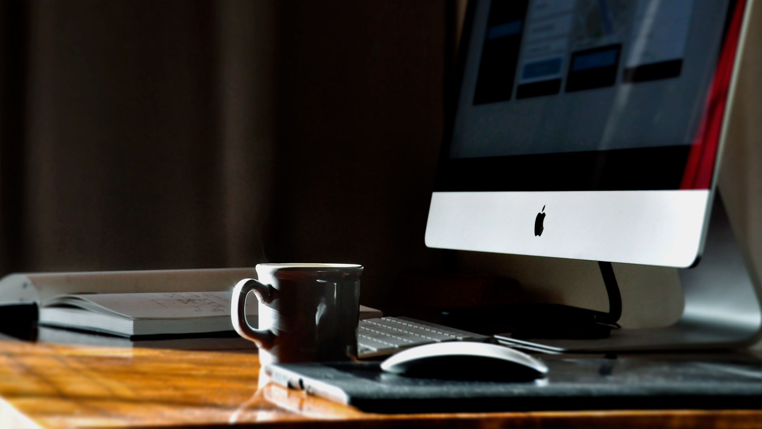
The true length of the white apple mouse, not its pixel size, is 4.3 inches.
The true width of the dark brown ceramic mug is 3.8 inches.
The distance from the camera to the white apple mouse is 26.6 inches.
